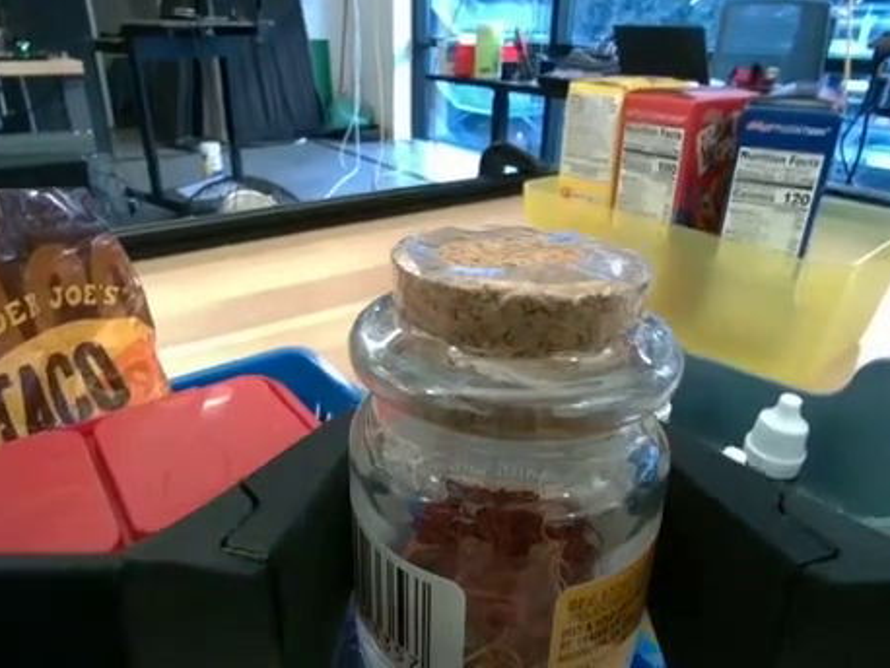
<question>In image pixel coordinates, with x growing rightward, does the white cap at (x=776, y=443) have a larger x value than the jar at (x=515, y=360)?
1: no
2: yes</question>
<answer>2</answer>
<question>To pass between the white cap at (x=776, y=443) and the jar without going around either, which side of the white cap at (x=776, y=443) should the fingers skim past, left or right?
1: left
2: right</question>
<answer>1</answer>
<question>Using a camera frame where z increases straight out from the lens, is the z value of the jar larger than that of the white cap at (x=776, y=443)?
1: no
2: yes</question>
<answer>1</answer>
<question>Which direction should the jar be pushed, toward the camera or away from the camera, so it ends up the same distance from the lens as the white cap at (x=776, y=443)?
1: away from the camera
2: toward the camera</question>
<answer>1</answer>
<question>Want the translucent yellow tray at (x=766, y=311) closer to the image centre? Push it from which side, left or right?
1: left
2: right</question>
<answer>2</answer>
